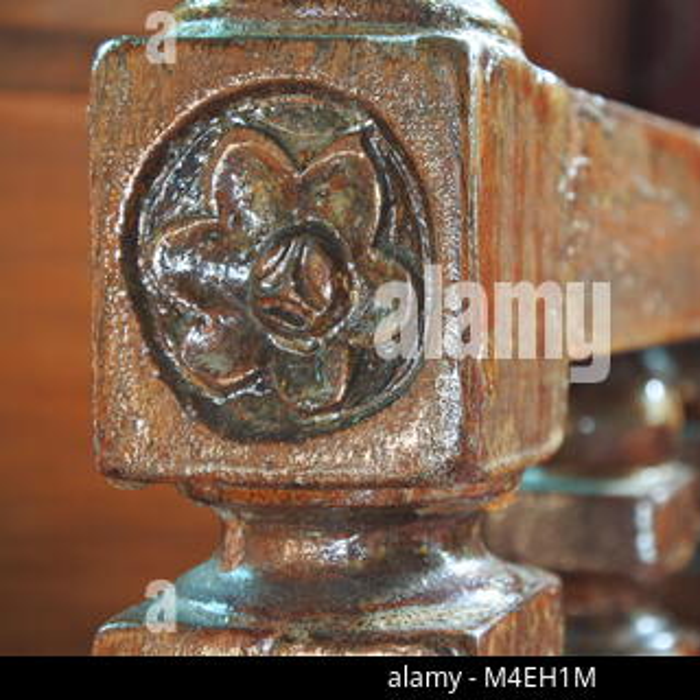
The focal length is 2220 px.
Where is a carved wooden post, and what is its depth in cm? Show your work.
Position in the image: (611, 517)
Opposite edges: (609, 652), (620, 357)
Size in the image = √((620 − 609)² + (652 − 357)²) = 295 px
Actual size ≈ 8.5 cm
Depth = focal length × actual size ÷ size in the image = 2220 × 8.5 ÷ 295 = 64.0 cm
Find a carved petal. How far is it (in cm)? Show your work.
Position in the image: (344, 191)
Opposite edges: (333, 145), (359, 250)
Size in the image = √((359 − 333)² + (250 − 145)²) = 108 px
Actual size ≈ 2.3 cm
Depth = focal length × actual size ÷ size in the image = 2220 × 2.3 ÷ 108 = 47.3 cm
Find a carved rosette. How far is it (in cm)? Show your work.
Position in the image: (276, 261)
Opposite edges: (272, 436), (281, 86)
Size in the image = √((281 − 272)² + (436 − 86)²) = 350 px
Actual size ≈ 7.4 cm
Depth = focal length × actual size ÷ size in the image = 2220 × 7.4 ÷ 350 = 46.9 cm
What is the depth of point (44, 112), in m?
1.012
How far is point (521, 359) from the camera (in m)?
0.495
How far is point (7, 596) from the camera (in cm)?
101.9
